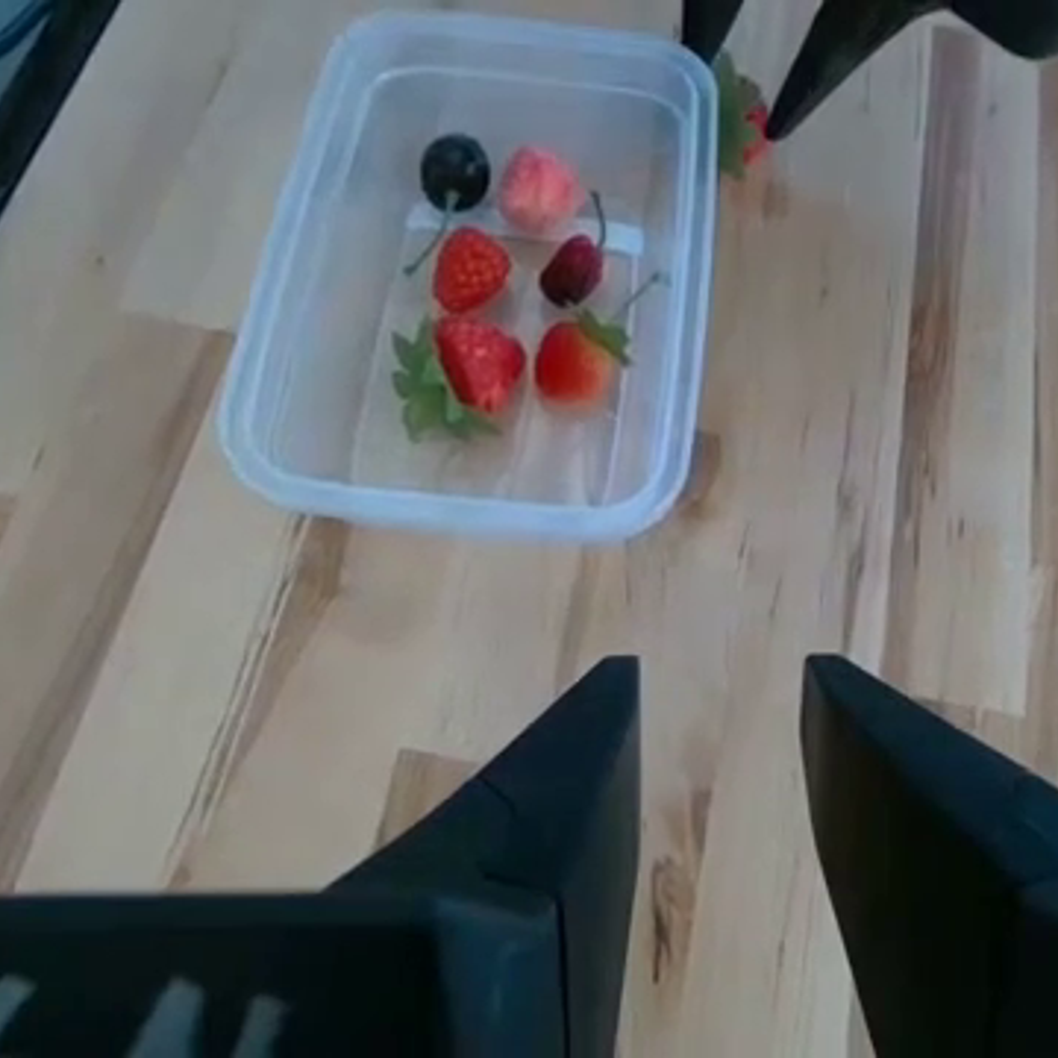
A gripper closing on the strawberry at (539, 195) needs an opening of about 1.1 inches.
From the viewpoint of this photo, the strawberry at (539, 195) is 12.5 inches away.
The vector from the strawberry at (539, 195) to the dark round berry at (454, 174) has a length of 1.2 inches.
